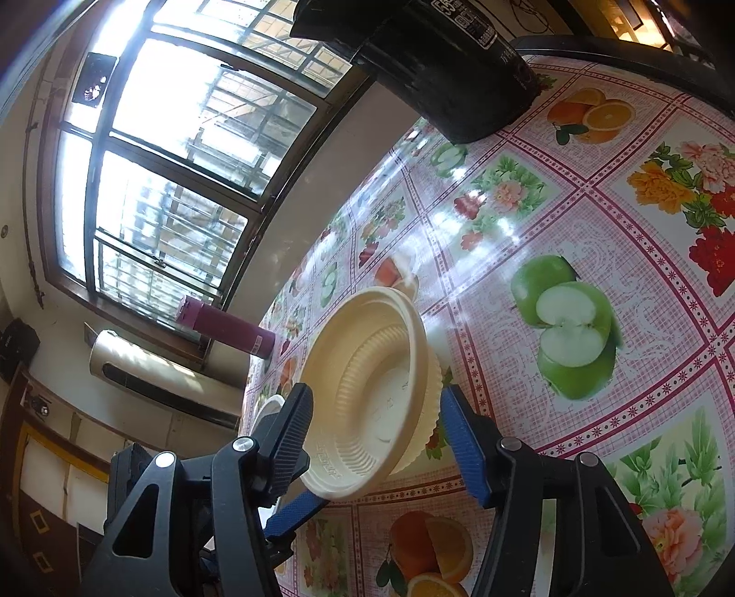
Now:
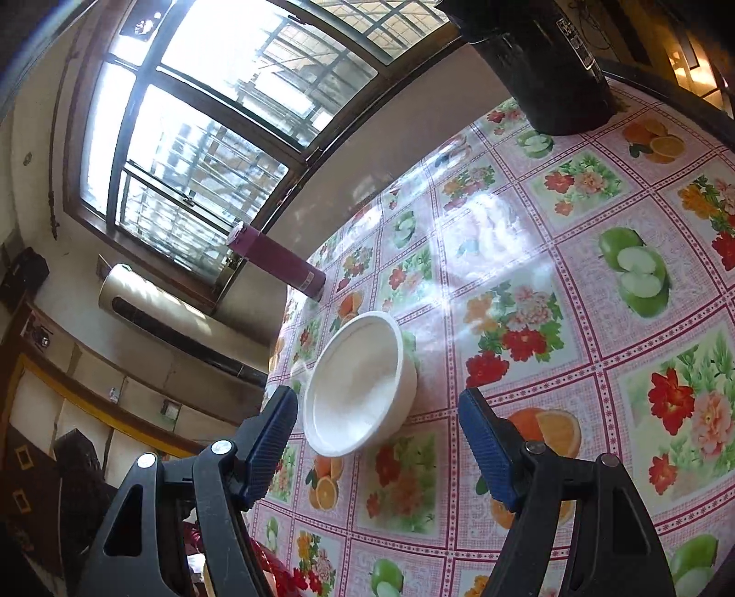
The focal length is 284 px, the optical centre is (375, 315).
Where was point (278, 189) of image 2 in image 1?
[242, 241]
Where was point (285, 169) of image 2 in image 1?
[244, 220]
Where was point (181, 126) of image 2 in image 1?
[141, 190]
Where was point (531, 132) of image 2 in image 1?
[446, 145]
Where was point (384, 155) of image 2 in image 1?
[336, 192]
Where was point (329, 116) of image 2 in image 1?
[277, 160]
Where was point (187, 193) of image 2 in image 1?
[157, 255]
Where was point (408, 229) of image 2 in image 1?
[331, 285]
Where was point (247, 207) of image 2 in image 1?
[216, 262]
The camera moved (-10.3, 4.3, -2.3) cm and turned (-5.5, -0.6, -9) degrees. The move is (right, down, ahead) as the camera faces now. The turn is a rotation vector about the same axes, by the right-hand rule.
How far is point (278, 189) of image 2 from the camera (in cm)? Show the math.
Same point in image 1: (242, 241)
Lens distortion: too large to triangulate
Depth by eye ≈ 135.3 cm
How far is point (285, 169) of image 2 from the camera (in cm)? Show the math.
Same point in image 1: (244, 220)
Lens distortion: too large to triangulate
Depth by eye ≈ 128.7 cm
